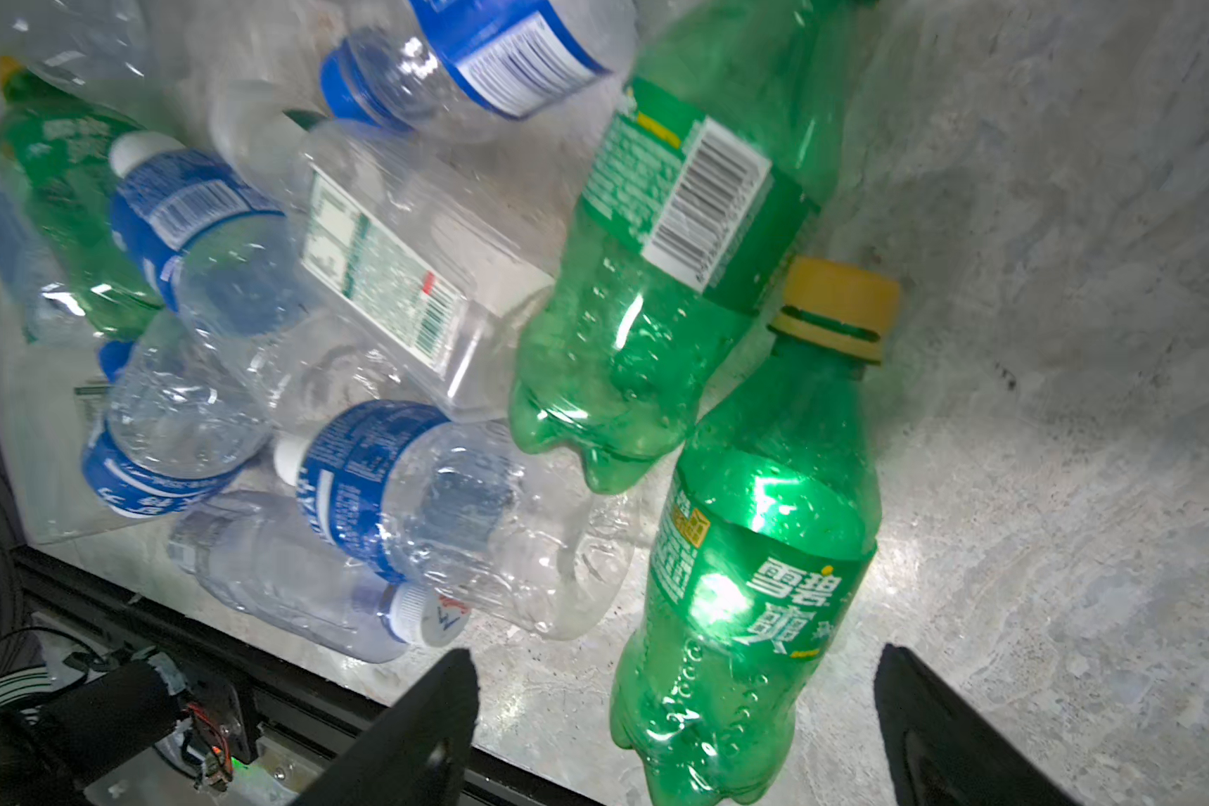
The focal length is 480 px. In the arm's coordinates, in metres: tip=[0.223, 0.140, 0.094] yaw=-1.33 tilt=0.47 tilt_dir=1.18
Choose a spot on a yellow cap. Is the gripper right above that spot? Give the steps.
Yellow cap: pixel (840, 302)
Going straight down, the gripper lands at: (714, 587)
Offset right in the picture ≈ 0.026 m
Offset up in the picture ≈ 0.068 m
Picture right, in the arm's axes = (cos(yaw), sin(yaw)) = (cos(-1.33), sin(-1.33)) = (0.238, -0.971)
Picture up, in the arm's axes = (-sin(yaw), cos(yaw)) = (0.971, 0.238)
Move = offset right × picture right + offset up × picture up = 0.026 × (0.238, -0.971) + 0.068 × (0.971, 0.238) = (0.072, -0.009) m
Goal = tip + move = (0.223, 0.140) + (0.072, -0.009) = (0.295, 0.131) m
Length of the move = √(0.072² + (-0.009)²) = 0.073 m
Lined up (within 0.02 m)? 0.073 ≥ 0.02, so no
